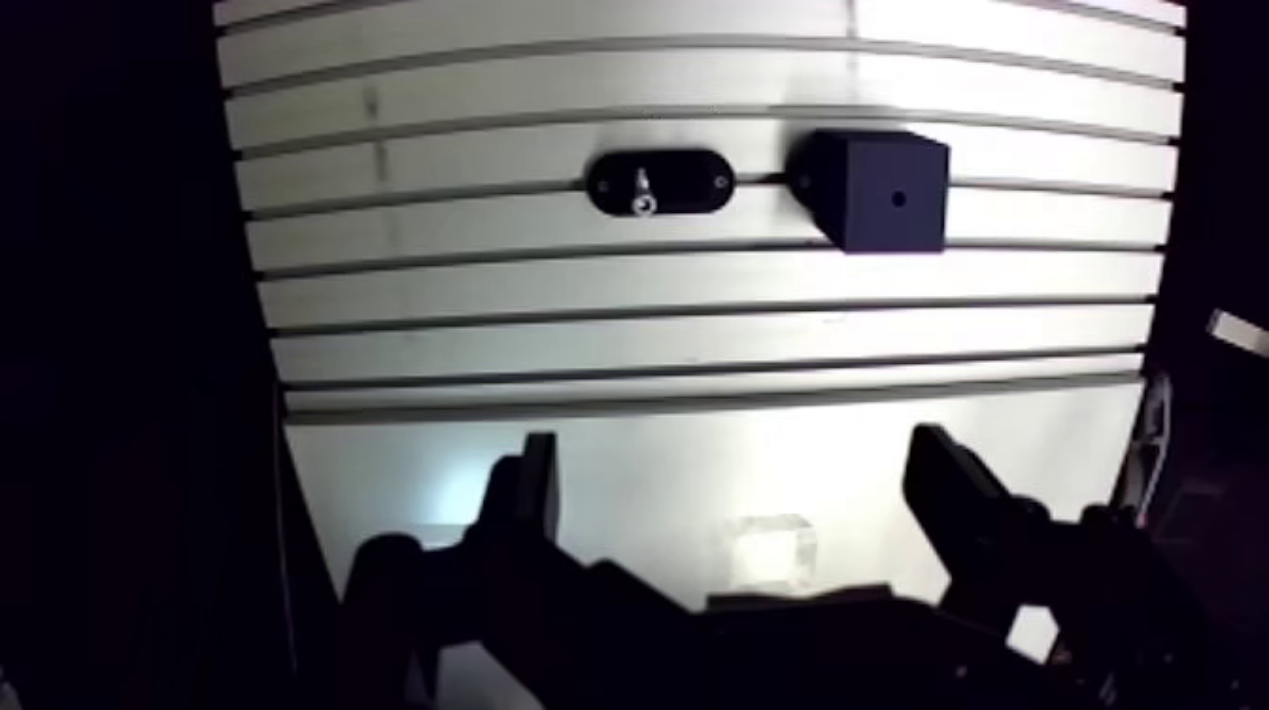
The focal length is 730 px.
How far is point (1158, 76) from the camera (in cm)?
45.1
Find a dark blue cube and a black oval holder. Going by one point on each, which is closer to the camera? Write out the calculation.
Dark blue cube: pixel (879, 187), depth ≈ 43.6 cm
Black oval holder: pixel (656, 185), depth ≈ 49.0 cm
Comparison: 43.6 < 49.0
Closer: dark blue cube
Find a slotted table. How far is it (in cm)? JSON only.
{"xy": [567, 340], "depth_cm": 55.9}
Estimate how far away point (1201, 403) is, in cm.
168.7
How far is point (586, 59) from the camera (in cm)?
47.0
